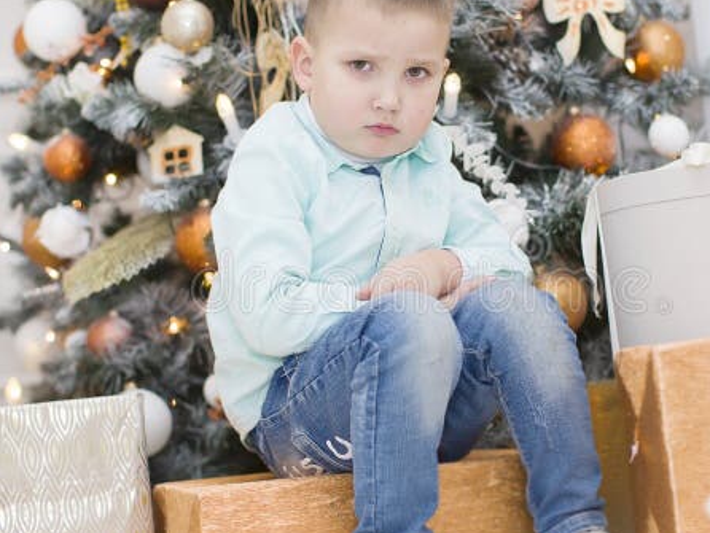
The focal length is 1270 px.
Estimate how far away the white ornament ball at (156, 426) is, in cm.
165.3
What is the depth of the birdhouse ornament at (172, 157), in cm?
168.9
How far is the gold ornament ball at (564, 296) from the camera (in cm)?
162.3
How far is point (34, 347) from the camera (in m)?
1.996
